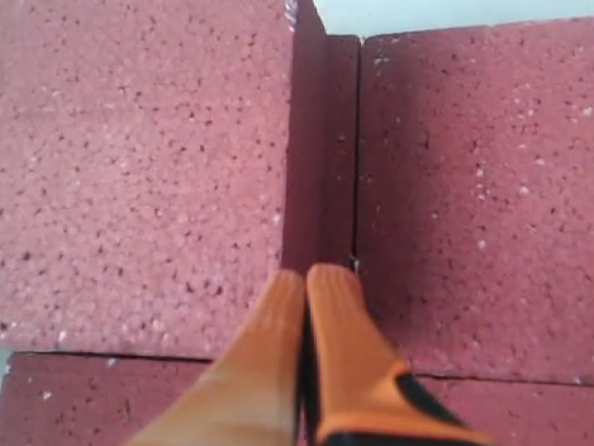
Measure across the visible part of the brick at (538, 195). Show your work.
Real span ~ 11.6 cm
Edges: (538, 23), (538, 379)
Apparent span = 379 - 23 = 356 px
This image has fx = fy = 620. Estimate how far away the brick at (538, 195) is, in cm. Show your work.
Distance = focal length * real span / apparent span = 620 * 11.6 / 356 = 20.2 cm
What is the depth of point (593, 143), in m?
0.201
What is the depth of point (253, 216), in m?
0.167
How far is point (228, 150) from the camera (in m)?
0.175
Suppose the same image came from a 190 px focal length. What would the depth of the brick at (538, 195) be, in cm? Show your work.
Distance = focal length * real span / apparent span = 190 * 11.6 / 356 = 6.2 cm
